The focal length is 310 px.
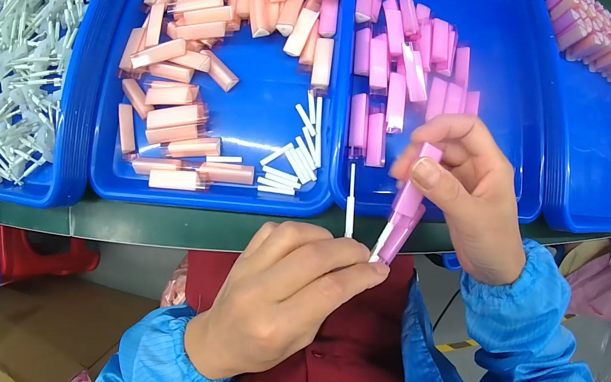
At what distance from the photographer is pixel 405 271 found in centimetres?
47.7

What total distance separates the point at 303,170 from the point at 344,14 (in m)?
0.155

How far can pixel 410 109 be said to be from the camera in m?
0.267

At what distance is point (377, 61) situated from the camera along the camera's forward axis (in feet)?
0.859

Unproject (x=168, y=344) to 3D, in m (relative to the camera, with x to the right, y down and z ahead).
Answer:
(-0.116, 0.124, 0.210)

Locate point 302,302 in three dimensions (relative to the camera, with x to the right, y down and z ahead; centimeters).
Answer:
(-0.2, 5.9, 15.5)

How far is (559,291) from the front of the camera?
0.172m

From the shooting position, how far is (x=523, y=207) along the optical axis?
0.932ft

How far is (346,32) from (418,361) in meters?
0.311

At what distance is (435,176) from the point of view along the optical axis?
0.171 meters

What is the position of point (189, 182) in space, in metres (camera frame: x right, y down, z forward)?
(-0.103, -0.007, 0.257)

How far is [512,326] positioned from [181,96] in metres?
0.367

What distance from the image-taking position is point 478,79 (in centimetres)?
32.9

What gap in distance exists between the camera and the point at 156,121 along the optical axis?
0.799 feet

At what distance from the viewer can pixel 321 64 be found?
0.268m
